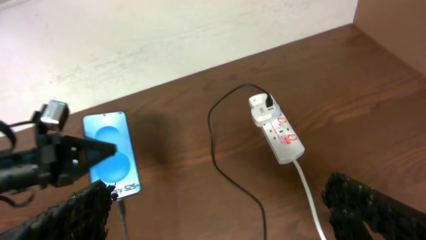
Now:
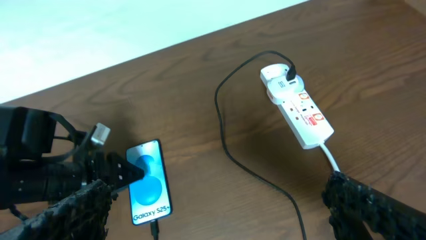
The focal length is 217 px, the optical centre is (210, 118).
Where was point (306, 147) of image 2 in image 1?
[281, 162]
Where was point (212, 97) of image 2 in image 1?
[209, 120]
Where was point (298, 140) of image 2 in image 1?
[275, 156]
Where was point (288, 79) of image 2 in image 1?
[267, 105]
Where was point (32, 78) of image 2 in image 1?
[69, 103]
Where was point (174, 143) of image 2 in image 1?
[174, 156]
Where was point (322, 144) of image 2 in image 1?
[295, 160]
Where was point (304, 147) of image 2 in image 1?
[280, 162]
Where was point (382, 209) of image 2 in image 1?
on the gripper
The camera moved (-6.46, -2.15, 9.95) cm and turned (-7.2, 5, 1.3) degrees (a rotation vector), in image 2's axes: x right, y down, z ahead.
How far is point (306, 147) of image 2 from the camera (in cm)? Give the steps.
In image 1: (281, 162)
Lens distortion: small
Without the rotation = (281, 162) rotated by (7.2, -5, -1.3) degrees = (260, 132)
Disparity in x = 260 - 306 = -46 px
Pixels from centre = 260 - 210 = 50 px
Depth = (focal length * move right - pixels from centre * move ahead) / disparity = (217 * (-6.46) - 50 * 9.95) / (-46) = (-1401.82 - 497.5) / (-46) = -1899.32 / (-46) = 41.3 cm
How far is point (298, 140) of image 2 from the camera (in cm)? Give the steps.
In image 1: (275, 156)
Lens distortion: small
Without the rotation = (275, 156) rotated by (7.2, -5, -1.3) degrees = (255, 127)
Disparity in x = 255 - 298 = -43 px
Pixels from centre = 255 - 210 = 45 px
Depth = (focal length * move right - pixels from centre * move ahead) / disparity = (217 * (-6.46) - 45 * 9.95) / (-43) = (-1401.82 - 447.75) / (-43) = -1849.57 / (-43) = 43.0 cm
